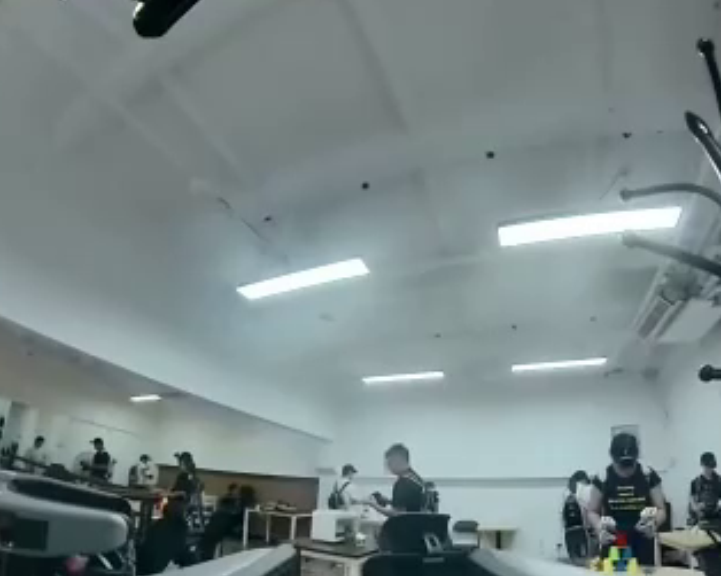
Depth estimate for point column 285, row 446, please.
A: 10.70 m B: 19.46 m C: 5.88 m
C

the camera and point column 352, row 340 more than 9 m apart?
A: Yes B: No
B

Which has the larger depth value, point column 467, row 173 or point column 111, row 235?
A: point column 111, row 235 B: point column 467, row 173
A

Estimate depth: point column 504, row 294.
A: 1.80 m B: 3.77 m C: 7.93 m
B

Any idea how far point column 285, row 446 is from point column 352, row 340?
A: 1.02 m B: 1.63 m C: 2.60 m
C

what depth is point column 214, row 549 at
A: 1.51 m B: 2.60 m C: 0.88 m
B

i need the depth for point column 572, row 184
A: 7.89 m B: 13.63 m C: 4.57 m D: 2.64 m
D

